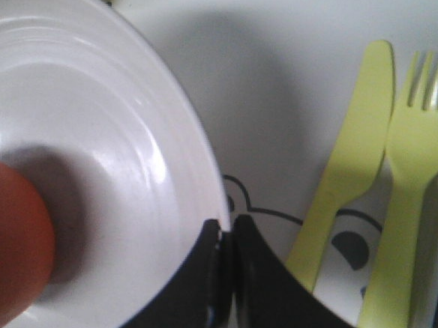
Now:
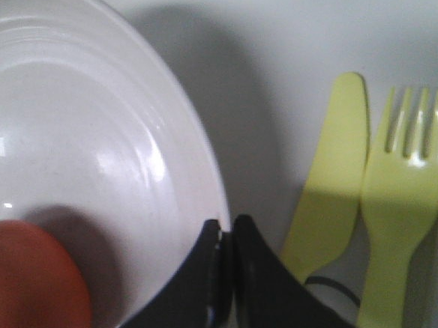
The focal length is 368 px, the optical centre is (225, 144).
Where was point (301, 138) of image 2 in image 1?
[335, 97]
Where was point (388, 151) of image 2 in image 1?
[409, 106]
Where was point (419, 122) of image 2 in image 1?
[437, 81]
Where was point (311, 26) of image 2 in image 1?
[345, 1]
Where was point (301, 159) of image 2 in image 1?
[334, 115]
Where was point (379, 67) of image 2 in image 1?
[404, 36]
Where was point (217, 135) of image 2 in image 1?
[260, 97]
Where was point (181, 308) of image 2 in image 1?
on the gripper
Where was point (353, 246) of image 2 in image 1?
[378, 183]
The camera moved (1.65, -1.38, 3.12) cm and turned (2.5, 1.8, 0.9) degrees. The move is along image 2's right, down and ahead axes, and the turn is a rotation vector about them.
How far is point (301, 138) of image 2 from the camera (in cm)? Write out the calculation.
Same point in image 1: (335, 97)
Lens distortion: small
Without the rotation = (335, 97) rotated by (-2.5, -1.8, -0.9) degrees = (321, 112)
Parallax in y = 112 - 138 = -26 px
Pixels from centre = 112 - 144 = -32 px
Depth = (focal length * move down - pixels from centre * move ahead) / parallax = (368 * (-1.38) - (-32) * 3.12) / (-26) = (-507.84 - (-99.84)) / (-26) = -408 / (-26) = 15.7 cm
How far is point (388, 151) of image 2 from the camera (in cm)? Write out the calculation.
Same point in image 1: (409, 106)
Lens distortion: small
Without the rotation = (409, 106) rotated by (-2.5, -1.8, -0.9) degrees = (394, 120)
Parallax in y = 120 - 151 = -31 px
Pixels from centre = 120 - 144 = -24 px
Depth = (focal length * move down - pixels from centre * move ahead) / parallax = (368 * (-1.38) - (-24) * 3.12) / (-31) = (-507.84 - (-74.88)) / (-31) = -432.96 / (-31) = 14.0 cm
